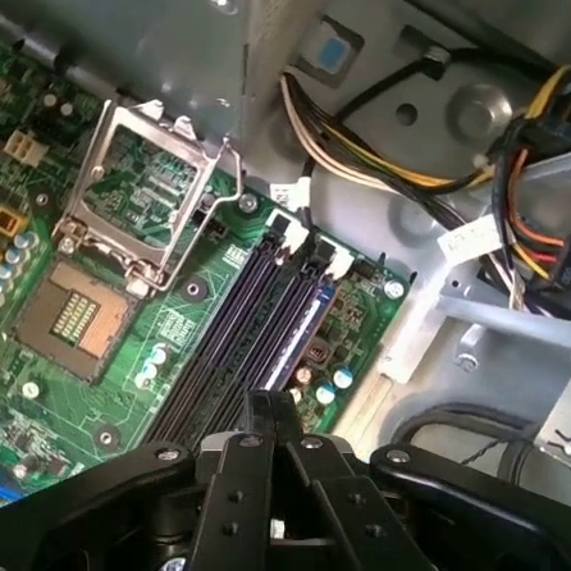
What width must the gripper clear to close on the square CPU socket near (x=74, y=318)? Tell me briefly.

About 41 mm across.

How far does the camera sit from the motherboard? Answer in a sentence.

The camera is 216 mm from the motherboard.

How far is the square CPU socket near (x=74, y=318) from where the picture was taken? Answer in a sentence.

The camera is 217 mm from the square CPU socket near (x=74, y=318).

